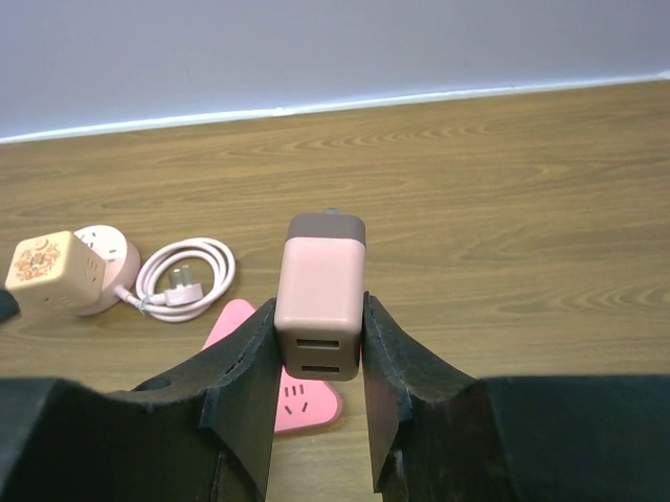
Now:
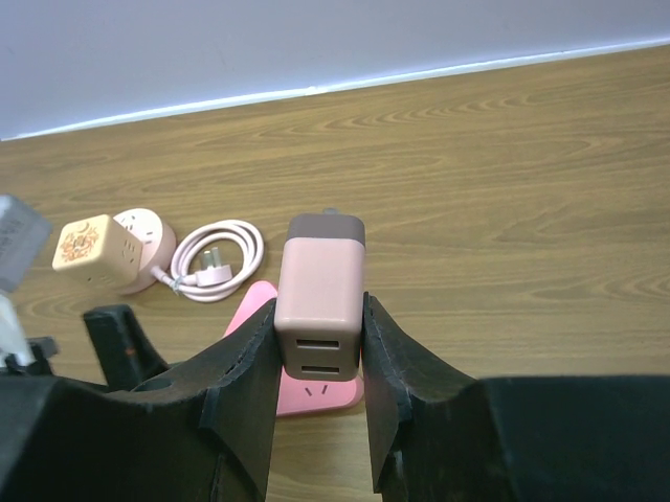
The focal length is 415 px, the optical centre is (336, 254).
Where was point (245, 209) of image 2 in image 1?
[214, 227]
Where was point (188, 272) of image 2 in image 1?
[155, 291]
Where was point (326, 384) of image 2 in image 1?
[306, 401]
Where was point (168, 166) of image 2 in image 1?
[130, 182]
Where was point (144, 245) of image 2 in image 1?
[107, 263]
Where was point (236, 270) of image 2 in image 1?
[206, 289]
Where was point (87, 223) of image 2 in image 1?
[46, 239]
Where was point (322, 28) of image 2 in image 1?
[292, 53]
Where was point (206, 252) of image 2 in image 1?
[176, 270]
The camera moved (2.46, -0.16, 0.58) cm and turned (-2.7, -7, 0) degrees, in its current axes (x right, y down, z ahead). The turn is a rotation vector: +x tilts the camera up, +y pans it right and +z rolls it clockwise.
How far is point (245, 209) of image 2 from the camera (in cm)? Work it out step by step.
Same point in image 1: (214, 227)
Lens distortion: small
Corrected for the turn = (214, 227) rotated by (2.7, 7, 0) degrees = (267, 208)
Disparity in x = 267 − 245 = 22 px
Pixels from centre = 267 − 336 = -69 px
Depth = (focal length × move right − pixels from centre × move ahead) / disparity = (415 × 2.46 − (-69) × 0.58) / 22 = (1020.9 − (-40.02)) / 22 = 1060.92 / 22 = 48.2 cm
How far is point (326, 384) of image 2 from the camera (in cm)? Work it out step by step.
Same point in image 1: (306, 401)
Lens distortion: small
Corrected for the turn = (306, 401) rotated by (2.7, 7, 0) degrees = (357, 379)
Disparity in x = 357 − 326 = 31 px
Pixels from centre = 357 − 336 = 21 px
Depth = (focal length × move right − pixels from centre × move ahead) / disparity = (415 × 2.46 − 21 × 0.58) / 31 = (1020.9 − 12.18) / 31 = 1008.72 / 31 = 32.5 cm
